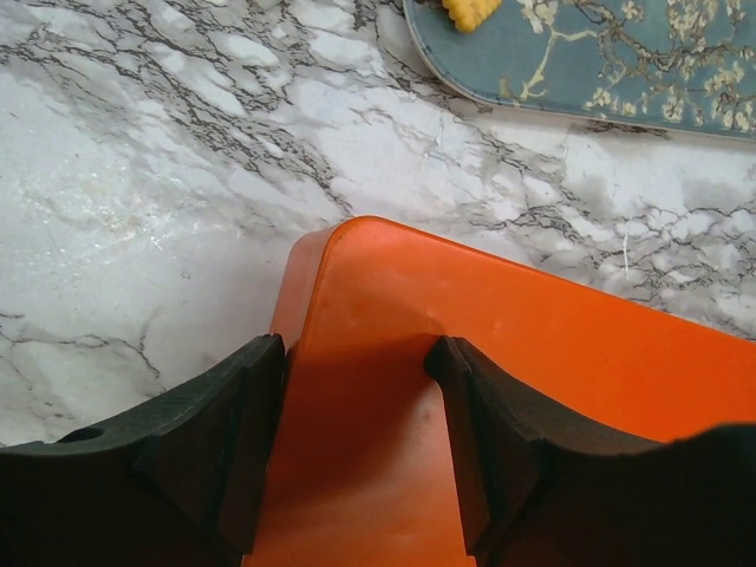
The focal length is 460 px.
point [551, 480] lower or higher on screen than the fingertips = lower
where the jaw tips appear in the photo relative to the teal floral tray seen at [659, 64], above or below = below
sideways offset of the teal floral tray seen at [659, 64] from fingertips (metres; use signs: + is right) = 0.164
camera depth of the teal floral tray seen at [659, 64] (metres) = 0.258
